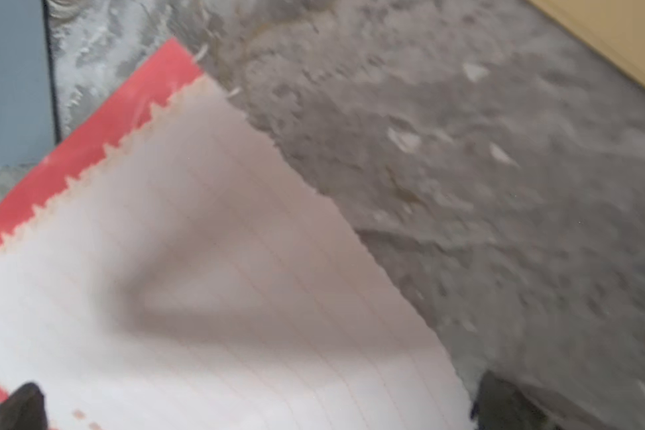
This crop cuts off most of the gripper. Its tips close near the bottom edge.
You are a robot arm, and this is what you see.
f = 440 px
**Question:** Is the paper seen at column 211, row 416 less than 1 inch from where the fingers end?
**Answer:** No.

